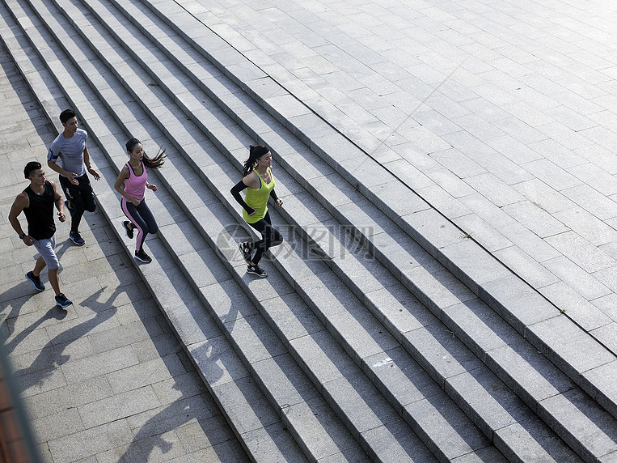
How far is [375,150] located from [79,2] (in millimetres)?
10521

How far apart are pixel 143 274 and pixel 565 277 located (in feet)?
16.5

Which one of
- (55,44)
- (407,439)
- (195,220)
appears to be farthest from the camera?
(55,44)

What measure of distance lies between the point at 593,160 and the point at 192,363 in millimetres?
5898

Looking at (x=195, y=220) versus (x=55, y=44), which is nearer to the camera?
(x=195, y=220)

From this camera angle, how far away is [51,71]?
43.6 feet

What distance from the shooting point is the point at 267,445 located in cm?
617

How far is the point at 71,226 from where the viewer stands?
9.08 m

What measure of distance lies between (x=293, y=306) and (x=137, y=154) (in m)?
2.49

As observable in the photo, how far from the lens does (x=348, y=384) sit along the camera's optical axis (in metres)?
6.39

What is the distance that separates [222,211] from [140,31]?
6.67 meters

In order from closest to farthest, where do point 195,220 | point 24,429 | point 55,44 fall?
point 24,429, point 195,220, point 55,44

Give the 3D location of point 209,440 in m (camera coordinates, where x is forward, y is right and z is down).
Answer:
(6.41, -0.99, 2.09)

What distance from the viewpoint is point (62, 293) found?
8.06 m

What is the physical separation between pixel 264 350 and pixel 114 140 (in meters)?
5.49

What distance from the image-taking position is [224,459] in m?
6.25

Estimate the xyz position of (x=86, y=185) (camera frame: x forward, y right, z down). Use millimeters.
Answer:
(8537, -2969, -610)

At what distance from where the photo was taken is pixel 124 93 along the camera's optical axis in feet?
39.1

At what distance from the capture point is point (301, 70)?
11.1 meters

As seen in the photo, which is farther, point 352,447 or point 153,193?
point 153,193

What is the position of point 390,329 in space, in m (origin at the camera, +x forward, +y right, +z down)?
(6.74, 0.86, 1.03)

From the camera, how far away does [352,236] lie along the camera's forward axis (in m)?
7.89

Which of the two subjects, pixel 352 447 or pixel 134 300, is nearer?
pixel 352 447
